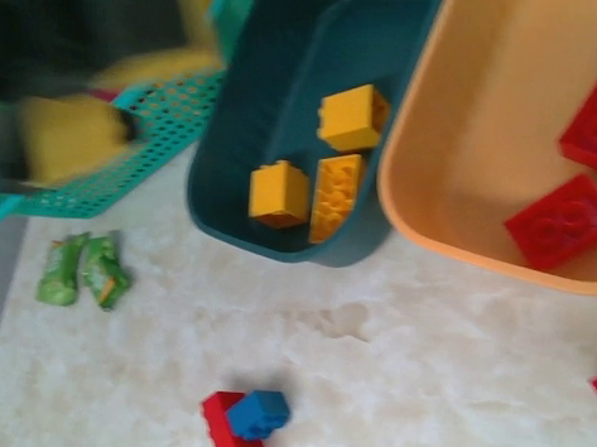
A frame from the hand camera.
Teleop here, how wide is the blue brick located at x=263, y=412 so I can set the jaws, in millimeters?
44
Range to the orange tub located at x=518, y=52, in millimeters?
318
